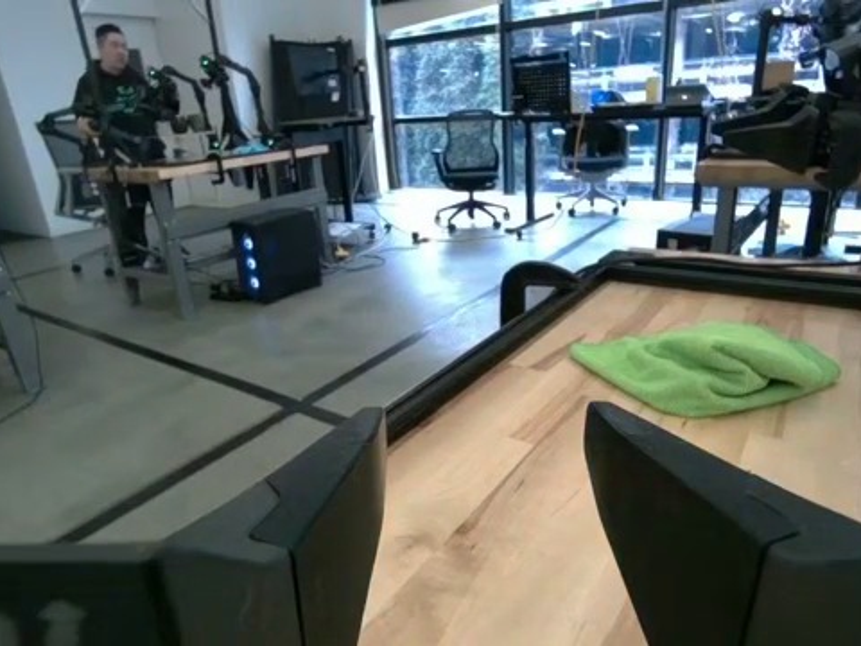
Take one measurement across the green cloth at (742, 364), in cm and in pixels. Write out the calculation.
Real span ≈ 17.2 cm
Opposite edges: (615, 384), (821, 352)
Apparent span = √((821 - 615)² + (384 - 352)²) = 208 px
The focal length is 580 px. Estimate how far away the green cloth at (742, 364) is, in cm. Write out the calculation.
Distance from the camera = focal length × real span / apparent span = 580 × 17.2 / 208 = 48.0 cm
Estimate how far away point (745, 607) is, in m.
0.061
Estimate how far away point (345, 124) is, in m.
4.291
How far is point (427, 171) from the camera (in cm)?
574.0
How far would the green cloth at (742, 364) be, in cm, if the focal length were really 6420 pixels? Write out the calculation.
Distance from the camera = focal length × real span / apparent span = 6420 × 17.2 / 208 = 530.9 cm
